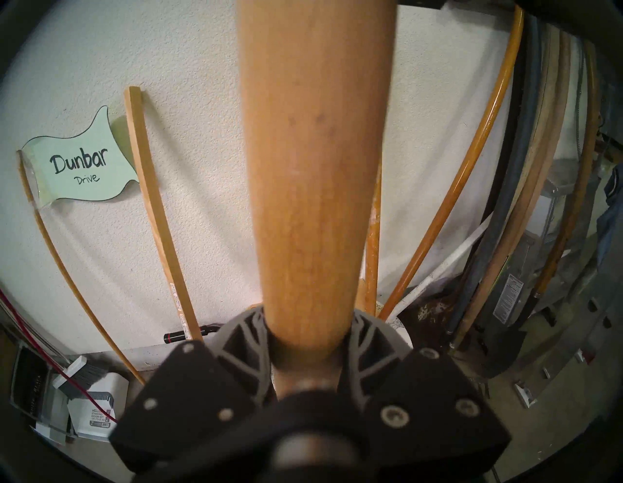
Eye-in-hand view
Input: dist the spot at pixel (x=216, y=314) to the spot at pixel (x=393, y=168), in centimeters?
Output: ~62.2 cm.
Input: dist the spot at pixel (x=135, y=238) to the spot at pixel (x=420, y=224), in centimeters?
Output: ~70.1 cm.
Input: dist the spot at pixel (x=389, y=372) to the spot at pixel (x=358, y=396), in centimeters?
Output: ~1.8 cm.
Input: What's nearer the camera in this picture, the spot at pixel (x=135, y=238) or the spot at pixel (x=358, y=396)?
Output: The spot at pixel (x=358, y=396).
